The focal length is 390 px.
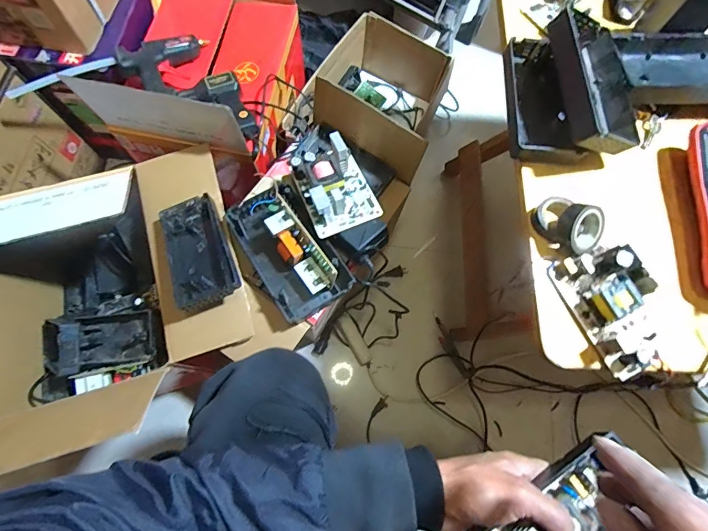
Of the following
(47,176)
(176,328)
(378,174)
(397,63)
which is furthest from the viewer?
(397,63)

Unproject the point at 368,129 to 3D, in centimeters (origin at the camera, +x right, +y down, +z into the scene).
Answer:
(2.5, -23.6, 68.5)

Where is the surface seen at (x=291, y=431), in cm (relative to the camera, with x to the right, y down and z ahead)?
(-6.0, 15.8, 37.6)

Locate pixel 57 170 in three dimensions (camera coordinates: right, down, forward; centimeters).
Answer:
(-64.8, -20.7, 86.2)

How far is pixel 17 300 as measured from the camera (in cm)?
70.7

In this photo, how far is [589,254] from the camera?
1.344ft

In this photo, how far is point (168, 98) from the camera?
63.3 centimetres

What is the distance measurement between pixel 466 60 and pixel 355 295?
2.218 ft

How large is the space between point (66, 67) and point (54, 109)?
16.8cm

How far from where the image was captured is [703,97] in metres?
0.444

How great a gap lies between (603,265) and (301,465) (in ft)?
1.144

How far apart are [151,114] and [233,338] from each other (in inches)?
16.81

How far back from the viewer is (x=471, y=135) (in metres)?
1.109

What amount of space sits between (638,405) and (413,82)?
96.9cm

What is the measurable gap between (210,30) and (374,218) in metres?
0.567

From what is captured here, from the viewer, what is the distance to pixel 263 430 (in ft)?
1.221

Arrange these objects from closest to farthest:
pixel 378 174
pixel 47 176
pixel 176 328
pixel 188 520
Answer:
pixel 188 520 < pixel 176 328 < pixel 378 174 < pixel 47 176

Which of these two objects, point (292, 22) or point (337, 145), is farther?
point (292, 22)

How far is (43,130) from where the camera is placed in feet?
2.685

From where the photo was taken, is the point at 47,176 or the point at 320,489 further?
the point at 47,176

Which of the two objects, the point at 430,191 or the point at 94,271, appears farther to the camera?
the point at 430,191

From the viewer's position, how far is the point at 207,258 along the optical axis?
0.633 meters

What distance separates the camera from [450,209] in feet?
3.384
